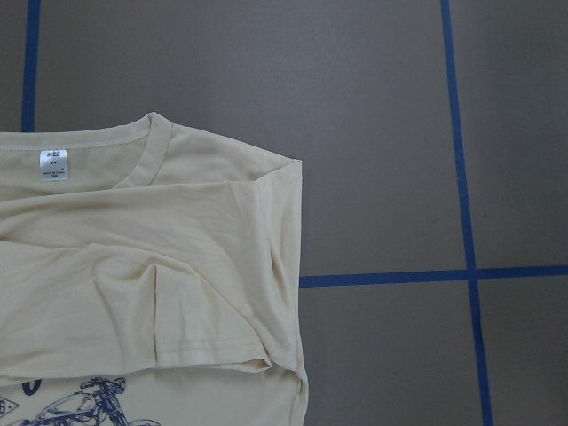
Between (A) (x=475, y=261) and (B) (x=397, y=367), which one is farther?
(A) (x=475, y=261)

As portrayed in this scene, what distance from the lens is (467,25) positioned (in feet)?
1.443

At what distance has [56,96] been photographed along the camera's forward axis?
35.5cm

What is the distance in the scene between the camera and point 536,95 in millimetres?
442

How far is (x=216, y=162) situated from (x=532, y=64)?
360 millimetres

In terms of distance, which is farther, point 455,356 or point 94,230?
point 455,356

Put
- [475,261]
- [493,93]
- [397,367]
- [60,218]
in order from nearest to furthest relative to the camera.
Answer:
[60,218], [397,367], [475,261], [493,93]

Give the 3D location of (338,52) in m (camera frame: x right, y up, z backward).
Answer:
(0.053, 0.161, -0.408)

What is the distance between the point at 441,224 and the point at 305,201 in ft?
0.445

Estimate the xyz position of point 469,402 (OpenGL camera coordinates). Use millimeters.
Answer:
(169, -171, -377)

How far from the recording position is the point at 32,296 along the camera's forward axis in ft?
1.073

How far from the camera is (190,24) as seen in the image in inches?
15.18

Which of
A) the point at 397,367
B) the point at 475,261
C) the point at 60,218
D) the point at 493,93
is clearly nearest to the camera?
the point at 60,218

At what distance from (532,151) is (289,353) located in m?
0.325

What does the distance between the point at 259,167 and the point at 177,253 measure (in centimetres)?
10.6

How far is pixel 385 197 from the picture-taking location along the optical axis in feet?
1.291

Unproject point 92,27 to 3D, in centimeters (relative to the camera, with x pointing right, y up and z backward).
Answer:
(-17.2, 16.9, -36.9)

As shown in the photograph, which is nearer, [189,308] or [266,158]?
[189,308]

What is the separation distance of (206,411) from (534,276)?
1.100 feet

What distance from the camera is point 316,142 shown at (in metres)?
0.390

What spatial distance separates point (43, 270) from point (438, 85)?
40.5 cm

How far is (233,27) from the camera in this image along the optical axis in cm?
39.3

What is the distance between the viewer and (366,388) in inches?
14.29
